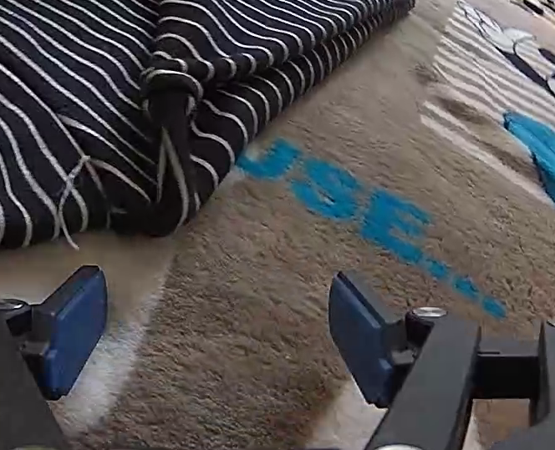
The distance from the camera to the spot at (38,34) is 8.5 inches.
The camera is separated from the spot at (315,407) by 6.1 inches.
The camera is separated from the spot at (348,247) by 8.2 inches.
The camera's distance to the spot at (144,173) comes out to 7.3 inches.
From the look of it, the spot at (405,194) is 9.8 inches from the camera.
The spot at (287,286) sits 7.3 inches from the camera.
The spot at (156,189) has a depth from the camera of 7.0 inches.
